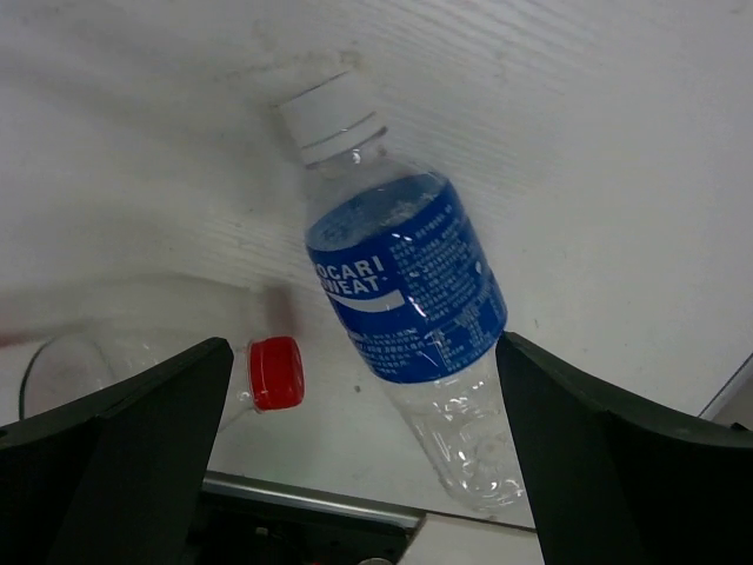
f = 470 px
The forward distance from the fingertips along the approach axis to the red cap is 21 millimeters.
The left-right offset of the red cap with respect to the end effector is 39 millimeters to the left.
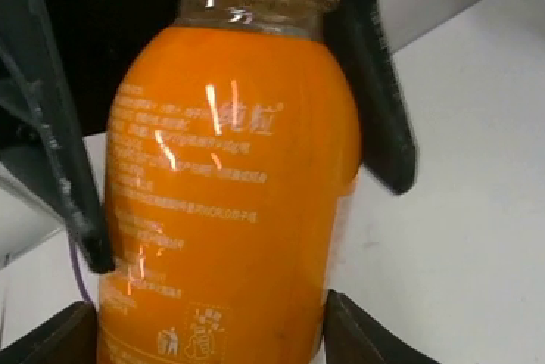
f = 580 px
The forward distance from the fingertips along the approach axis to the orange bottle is 10 millimeters.
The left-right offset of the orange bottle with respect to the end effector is 6 millimeters to the right.
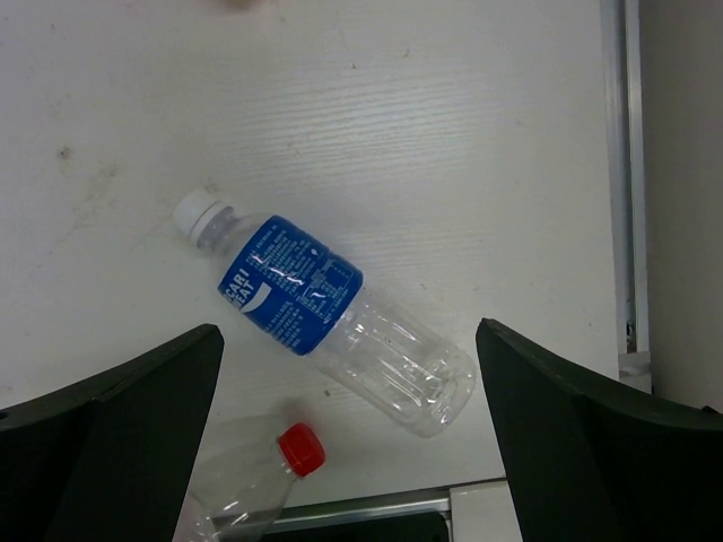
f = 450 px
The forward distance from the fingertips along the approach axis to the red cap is 20 millimeters.
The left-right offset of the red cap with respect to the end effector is 36 millimeters to the left.
